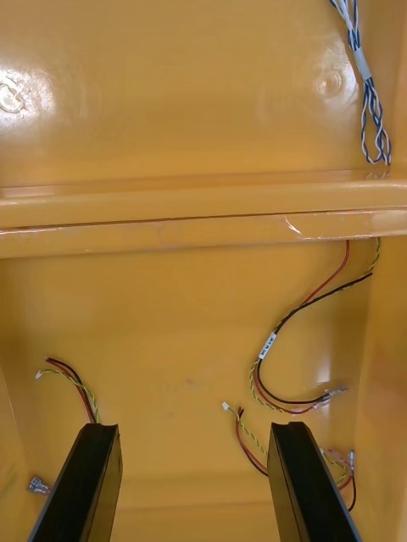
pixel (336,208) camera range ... 7.0 inches
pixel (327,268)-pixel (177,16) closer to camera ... pixel (177,16)
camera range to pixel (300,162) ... 9.1 inches
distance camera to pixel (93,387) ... 11.0 inches
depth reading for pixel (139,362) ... 10.8 inches
